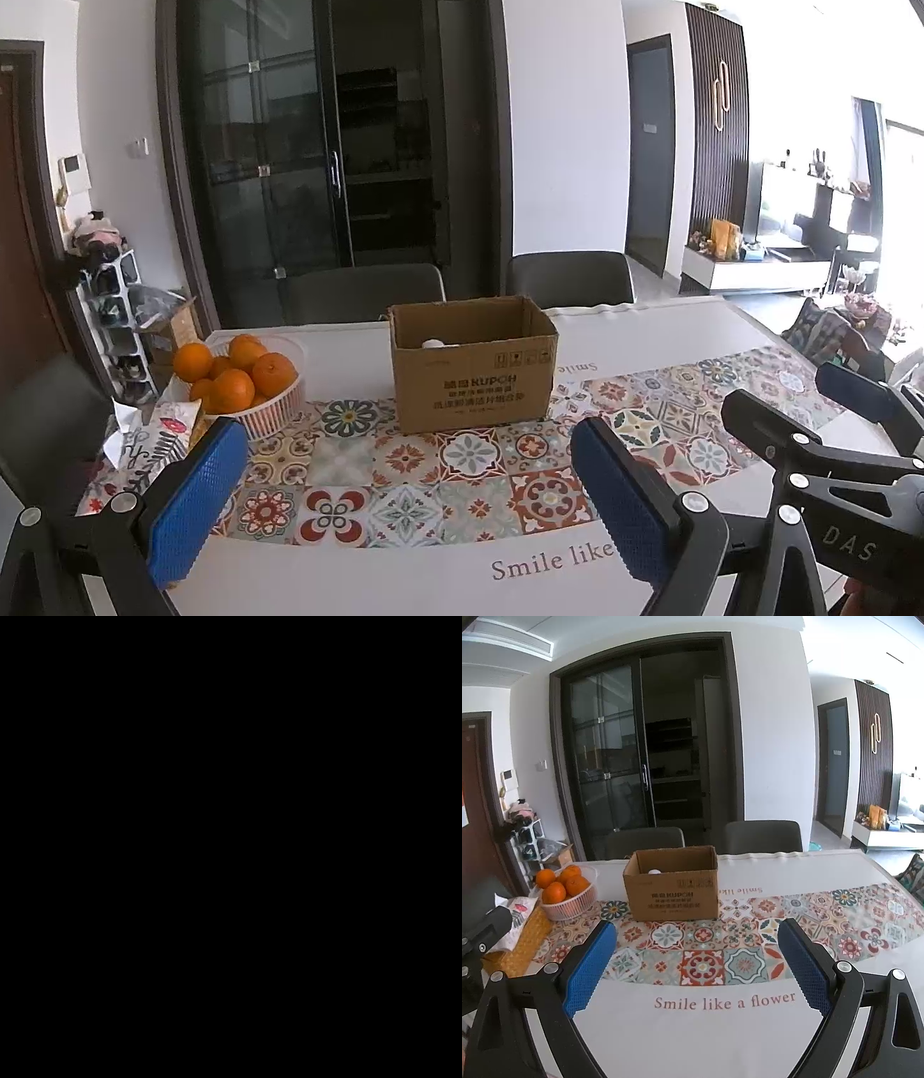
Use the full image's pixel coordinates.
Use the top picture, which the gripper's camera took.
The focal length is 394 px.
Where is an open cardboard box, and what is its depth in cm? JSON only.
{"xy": [474, 364], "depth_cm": 52.7}
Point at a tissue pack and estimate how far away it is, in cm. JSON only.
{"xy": [149, 434], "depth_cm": 37.0}
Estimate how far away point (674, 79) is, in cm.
218.3
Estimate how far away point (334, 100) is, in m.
1.526
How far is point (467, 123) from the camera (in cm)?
169.9
